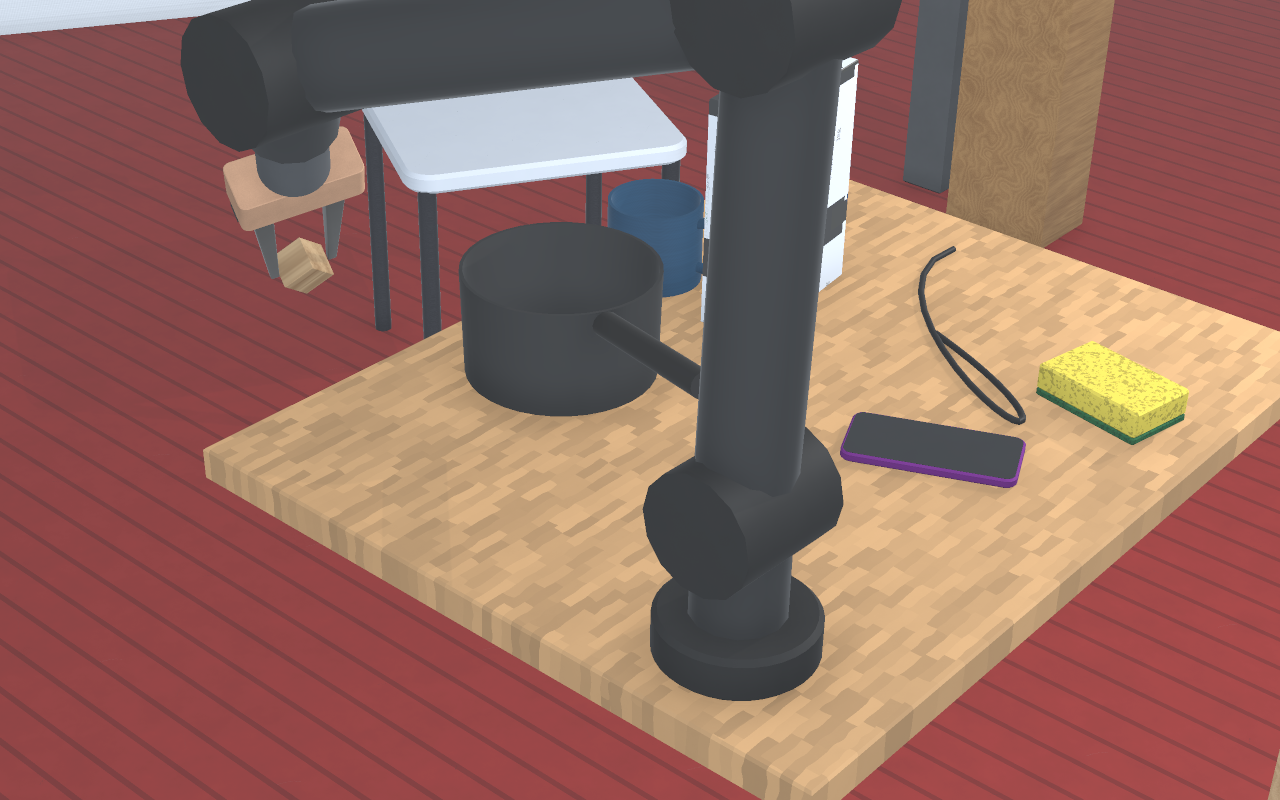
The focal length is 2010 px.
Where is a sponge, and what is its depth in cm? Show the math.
Location: (1112, 392)
Endpoints: (1048, 360), (1174, 424)
Apparent size = √((1174 - 1048)² + (424 - 360)²) = 141 px
Physical size ≈ 11.5 cm
Distance = focal length × physical size / apparent size = 2010 × 11.5 / 141 = 163.9 cm
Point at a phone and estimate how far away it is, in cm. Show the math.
Location: (933, 449)
Endpoints: (845, 435), (1021, 464)
Apparent size = √((1021 - 845)² + (464 - 435)²) = 178 px
Physical size ≈ 14.0 cm
Distance = focal length × physical size / apparent size = 2010 × 14.0 / 178 = 158.1 cm
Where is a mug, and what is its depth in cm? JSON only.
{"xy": [667, 232], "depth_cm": 179.2}
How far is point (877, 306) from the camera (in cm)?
181.8
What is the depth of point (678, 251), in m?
1.81
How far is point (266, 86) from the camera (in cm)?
125.5
